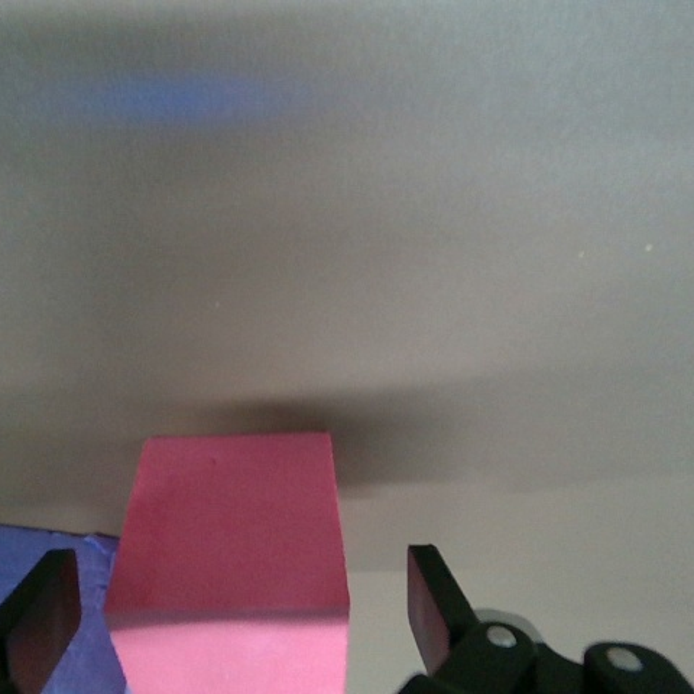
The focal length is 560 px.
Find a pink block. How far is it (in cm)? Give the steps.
Position in the image: (227, 593)
Edge pixels: (116, 563), (344, 563)
Span in pixels = 344 - 116 = 228 px
True span ≈ 5.7 cm
Depth = focal length × true span / span in pixels = 560 × 5.7 / 228 = 14.0 cm
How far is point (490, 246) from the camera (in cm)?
14.0
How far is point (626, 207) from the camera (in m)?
0.134
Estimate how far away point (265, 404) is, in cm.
16.9
